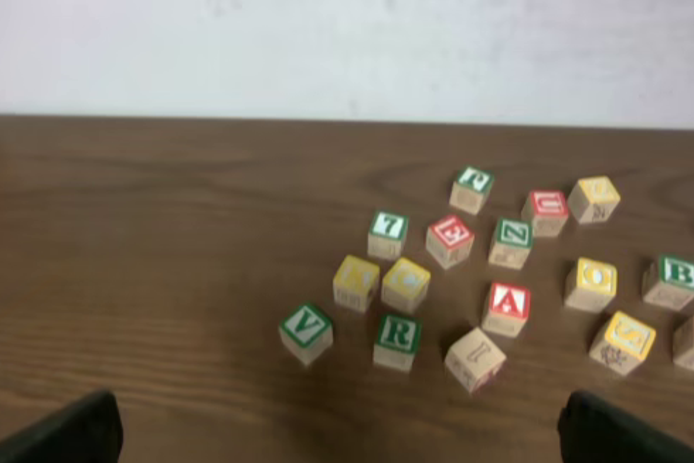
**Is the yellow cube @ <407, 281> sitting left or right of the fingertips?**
Right.

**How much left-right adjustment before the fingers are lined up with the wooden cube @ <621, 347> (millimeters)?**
206 mm right.

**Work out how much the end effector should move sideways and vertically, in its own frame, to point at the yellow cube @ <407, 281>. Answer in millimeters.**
57 mm right and 109 mm down.

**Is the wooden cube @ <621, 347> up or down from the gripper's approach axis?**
Down.

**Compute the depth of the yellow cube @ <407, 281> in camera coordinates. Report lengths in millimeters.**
~369 mm.

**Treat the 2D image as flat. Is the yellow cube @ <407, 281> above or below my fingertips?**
Above.

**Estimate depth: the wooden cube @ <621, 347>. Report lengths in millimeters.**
~330 mm.

